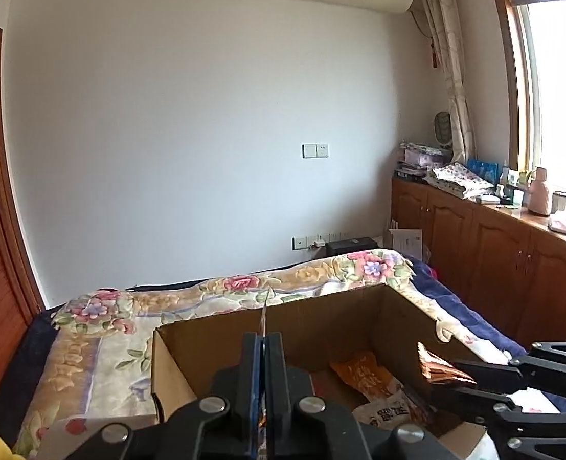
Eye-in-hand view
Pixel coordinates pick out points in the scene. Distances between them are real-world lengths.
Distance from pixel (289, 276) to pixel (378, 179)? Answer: 122.8 cm
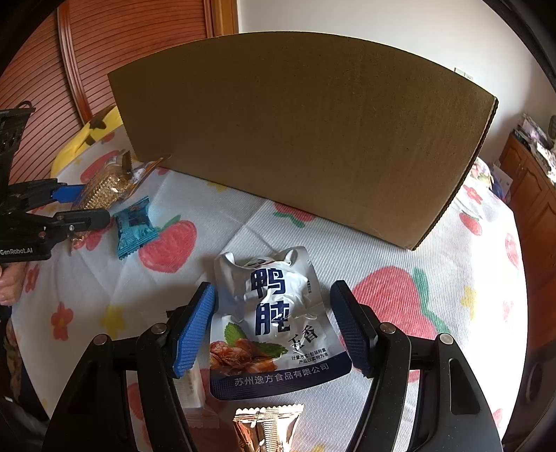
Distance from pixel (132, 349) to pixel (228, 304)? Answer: 5.5 cm
